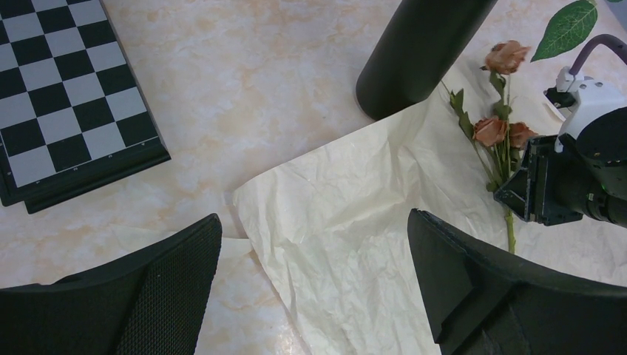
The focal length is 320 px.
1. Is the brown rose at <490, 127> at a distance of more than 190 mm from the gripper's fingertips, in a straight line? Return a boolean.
True
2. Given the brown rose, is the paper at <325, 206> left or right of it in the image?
left
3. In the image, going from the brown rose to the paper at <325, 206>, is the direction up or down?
down
